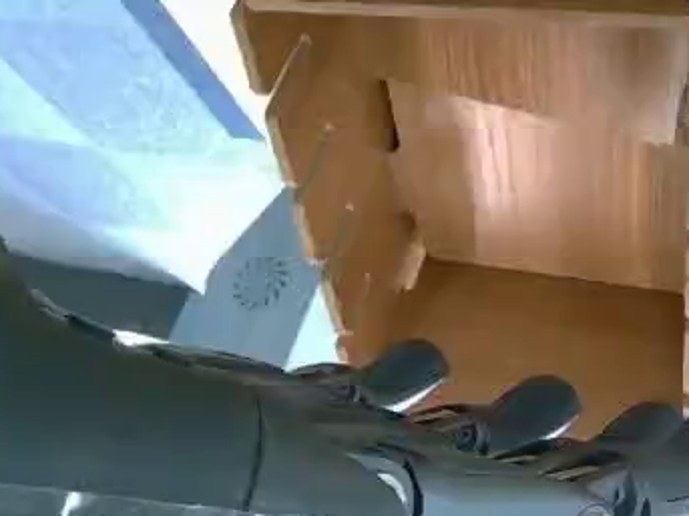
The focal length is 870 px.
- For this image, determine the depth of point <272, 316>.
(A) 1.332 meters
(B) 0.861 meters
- A
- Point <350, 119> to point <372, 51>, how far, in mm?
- 20 millimeters.
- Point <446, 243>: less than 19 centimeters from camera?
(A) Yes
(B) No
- B
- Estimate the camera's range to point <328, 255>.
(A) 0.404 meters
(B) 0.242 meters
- B
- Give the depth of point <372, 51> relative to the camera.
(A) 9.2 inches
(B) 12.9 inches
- A
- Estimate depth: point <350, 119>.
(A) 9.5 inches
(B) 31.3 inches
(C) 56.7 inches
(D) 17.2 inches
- A
